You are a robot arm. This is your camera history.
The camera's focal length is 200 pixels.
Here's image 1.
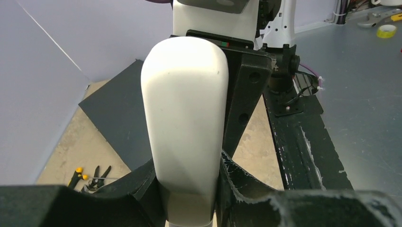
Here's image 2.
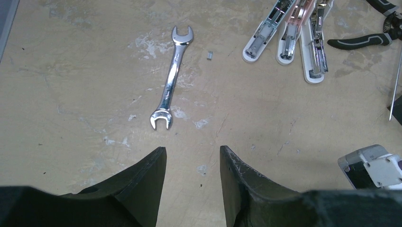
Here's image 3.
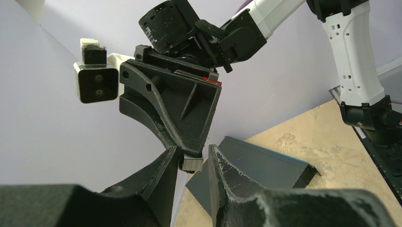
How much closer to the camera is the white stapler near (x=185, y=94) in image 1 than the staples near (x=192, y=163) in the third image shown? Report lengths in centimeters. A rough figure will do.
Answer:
7 centimeters
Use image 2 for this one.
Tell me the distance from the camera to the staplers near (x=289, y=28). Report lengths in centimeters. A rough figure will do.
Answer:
~32 centimeters
